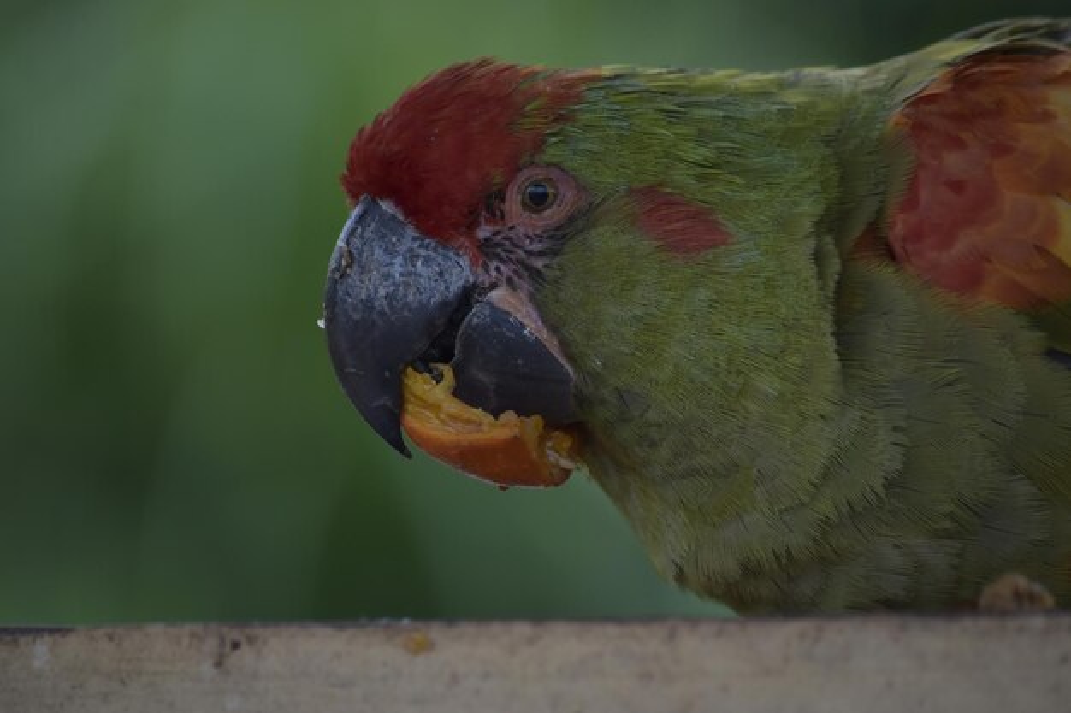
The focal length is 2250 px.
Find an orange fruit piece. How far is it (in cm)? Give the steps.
Pixel: (485, 436)
Edges: (402, 400), (570, 472)
Apparent size = √((570 - 402)² + (472 - 400)²) = 183 px
Physical size ≈ 3.3 cm
Depth = focal length × physical size / apparent size = 2250 × 3.3 / 183 = 40.6 cm
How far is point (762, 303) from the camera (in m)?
0.398
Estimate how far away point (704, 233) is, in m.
0.400
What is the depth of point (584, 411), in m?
0.407
